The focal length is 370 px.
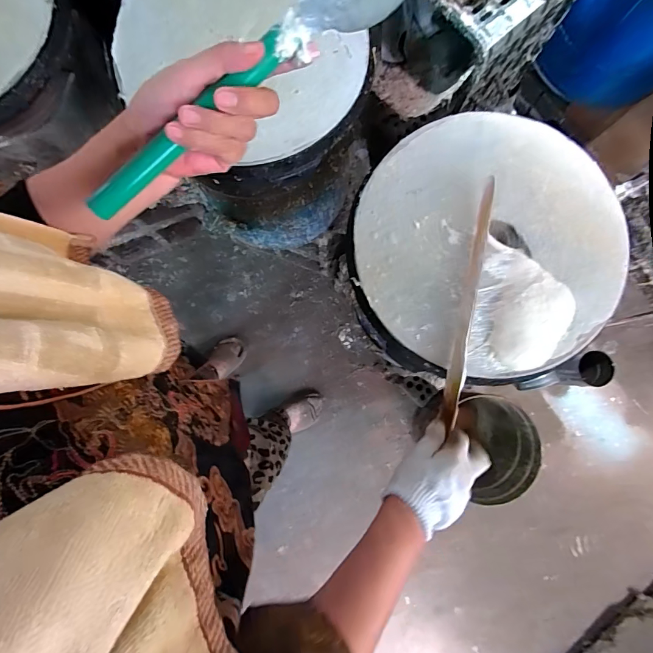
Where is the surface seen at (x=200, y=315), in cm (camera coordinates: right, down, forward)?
(-46.4, -4.1, 137.5)

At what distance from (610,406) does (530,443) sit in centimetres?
51.4

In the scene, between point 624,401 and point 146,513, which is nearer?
point 146,513

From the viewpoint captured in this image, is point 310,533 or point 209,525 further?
point 310,533

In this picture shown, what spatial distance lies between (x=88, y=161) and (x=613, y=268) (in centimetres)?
63.2

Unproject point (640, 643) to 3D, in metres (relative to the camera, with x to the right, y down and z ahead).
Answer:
(0.955, 0.965, 1.139)

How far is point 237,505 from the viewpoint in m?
0.31

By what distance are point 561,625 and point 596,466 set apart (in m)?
0.51

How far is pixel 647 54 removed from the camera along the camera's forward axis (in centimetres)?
82.7

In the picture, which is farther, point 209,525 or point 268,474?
point 268,474

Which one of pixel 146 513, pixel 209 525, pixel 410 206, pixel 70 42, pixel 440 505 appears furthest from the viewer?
pixel 70 42

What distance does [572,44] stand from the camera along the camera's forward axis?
87.0cm

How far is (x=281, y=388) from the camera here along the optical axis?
131.9cm

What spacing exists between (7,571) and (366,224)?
49.2 cm

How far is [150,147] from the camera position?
269 mm

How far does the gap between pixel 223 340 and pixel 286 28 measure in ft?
3.80

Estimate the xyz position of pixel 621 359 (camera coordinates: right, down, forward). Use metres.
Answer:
(1.103, 0.124, 1.399)

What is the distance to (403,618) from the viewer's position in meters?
1.18

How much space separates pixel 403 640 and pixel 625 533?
0.82m

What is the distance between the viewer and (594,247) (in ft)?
1.72

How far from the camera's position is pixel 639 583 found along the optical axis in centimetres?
119.9

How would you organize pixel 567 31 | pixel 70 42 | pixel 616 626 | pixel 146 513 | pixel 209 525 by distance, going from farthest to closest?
1. pixel 616 626
2. pixel 567 31
3. pixel 70 42
4. pixel 209 525
5. pixel 146 513

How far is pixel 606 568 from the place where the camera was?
120.4 cm
